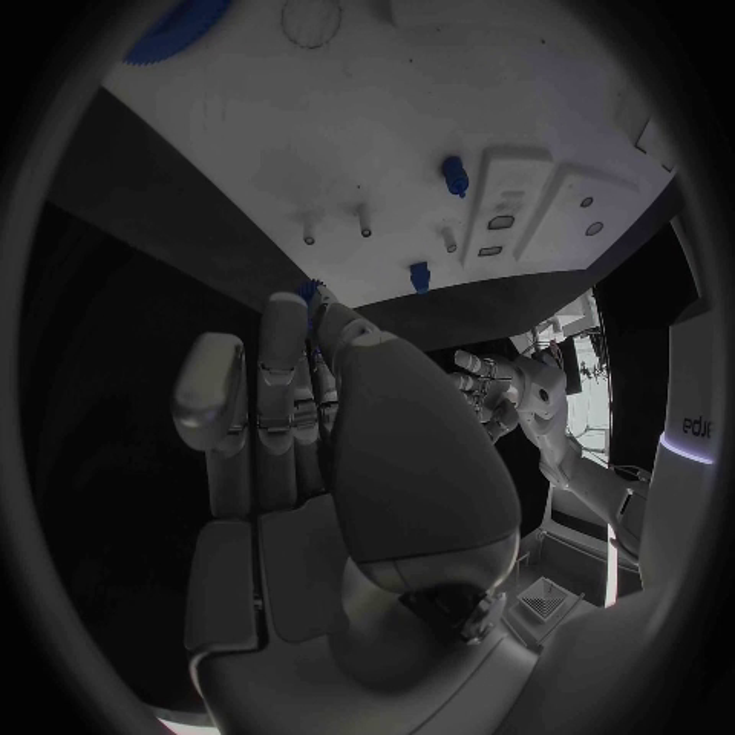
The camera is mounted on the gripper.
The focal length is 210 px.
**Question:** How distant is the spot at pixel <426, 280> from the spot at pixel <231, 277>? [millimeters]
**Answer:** 197 millimeters.

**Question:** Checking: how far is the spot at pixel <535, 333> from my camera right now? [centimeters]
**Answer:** 122 centimeters.

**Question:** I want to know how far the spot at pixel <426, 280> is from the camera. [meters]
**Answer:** 0.19 meters.

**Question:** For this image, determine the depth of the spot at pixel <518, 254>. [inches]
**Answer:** 7 inches.

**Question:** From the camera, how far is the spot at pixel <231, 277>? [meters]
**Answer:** 0.18 meters.

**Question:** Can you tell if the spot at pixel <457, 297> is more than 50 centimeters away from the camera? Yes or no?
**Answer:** No.

